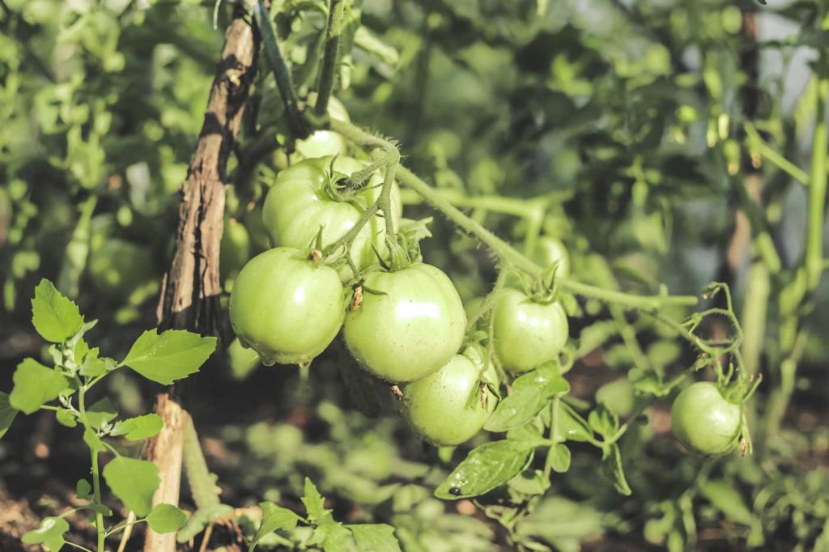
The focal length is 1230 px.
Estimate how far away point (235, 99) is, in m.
0.69
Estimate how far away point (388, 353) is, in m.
0.61
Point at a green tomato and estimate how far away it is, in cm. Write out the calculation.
Pixel: (323, 210)
Opposite edges: (265, 198), (396, 225)
Apparent size = √((396 - 265)² + (225 - 198)²) = 134 px
Real size ≈ 7.0 cm
Depth = focal length · real size / apparent size = 1230 · 7.0 / 134 = 64.3 cm
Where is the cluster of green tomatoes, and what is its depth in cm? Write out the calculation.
Pixel: (379, 302)
Opposite edges: (265, 225), (518, 371)
Apparent size = √((518 - 265)² + (371 - 225)²) = 292 px
Real size ≈ 14.8 cm
Depth = focal length · real size / apparent size = 1230 · 14.8 / 292 = 62.3 cm
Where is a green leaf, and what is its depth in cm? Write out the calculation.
Pixel: (486, 469)
Opposite edges: (435, 495), (533, 443)
Apparent size = √((533 - 435)² + (495 - 443)²) = 111 px
Real size ≈ 6.2 cm
Depth = focal length · real size / apparent size = 1230 · 6.2 / 111 = 68.7 cm
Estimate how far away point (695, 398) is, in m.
0.72
